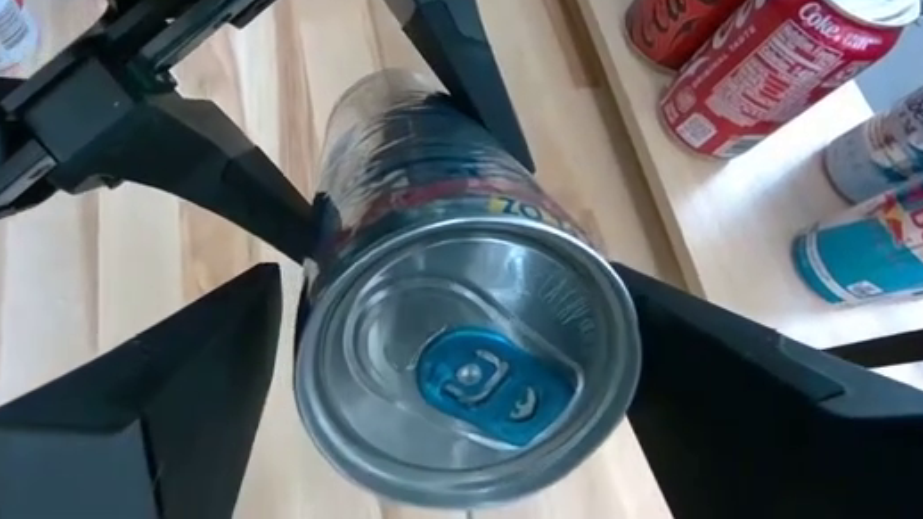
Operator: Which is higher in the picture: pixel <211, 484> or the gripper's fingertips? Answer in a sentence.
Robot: In the picture, the gripper's fingertips appear higher than pixel <211, 484>.
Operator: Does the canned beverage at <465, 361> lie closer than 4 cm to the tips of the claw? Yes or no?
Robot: Yes
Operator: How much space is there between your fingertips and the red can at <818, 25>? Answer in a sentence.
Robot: The red can at <818, 25> is located 26.8 cm from the end effector's fingertips.
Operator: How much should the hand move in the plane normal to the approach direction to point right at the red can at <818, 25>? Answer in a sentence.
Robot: In the tool frame, pointing the fingers straight at the red can at <818, 25> calls for a shift of 19.0 cm right and 3.4 cm up.
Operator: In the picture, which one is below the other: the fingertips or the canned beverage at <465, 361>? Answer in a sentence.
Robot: The canned beverage at <465, 361> appears below the fingertips in the picture.
